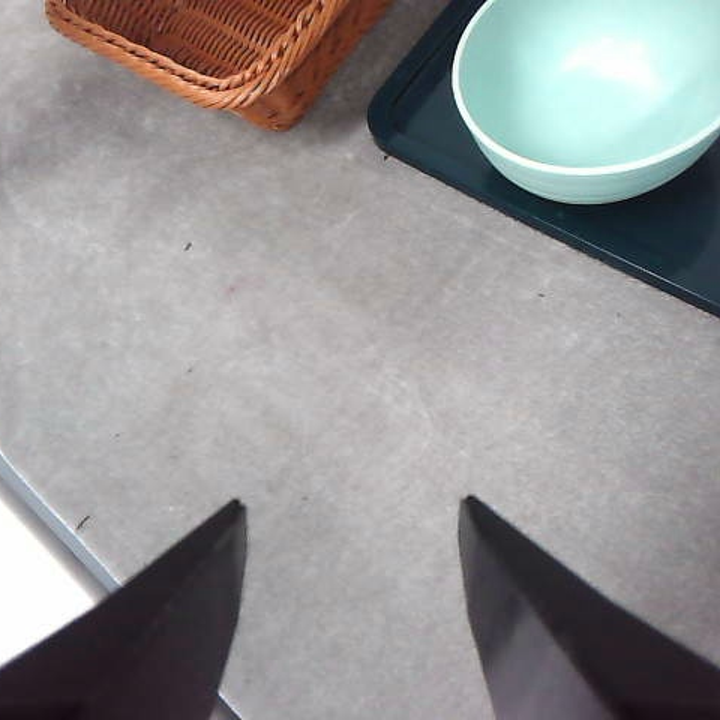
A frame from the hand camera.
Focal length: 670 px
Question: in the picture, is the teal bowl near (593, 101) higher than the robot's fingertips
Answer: Yes.

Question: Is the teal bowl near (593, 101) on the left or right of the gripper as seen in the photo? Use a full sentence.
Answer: In the photo, the teal bowl is found to the right of the gripper.

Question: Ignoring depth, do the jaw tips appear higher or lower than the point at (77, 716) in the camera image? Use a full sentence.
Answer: In the camera image, the jaw tips appear higher than the point at (77, 716).

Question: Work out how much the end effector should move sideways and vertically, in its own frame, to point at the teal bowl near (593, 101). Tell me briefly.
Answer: It's 12 centimetres to the right and 7 centimetres up.

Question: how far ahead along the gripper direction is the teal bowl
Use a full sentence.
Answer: To be level with the teal bowl, the gripper must still advance 25 centimetres.

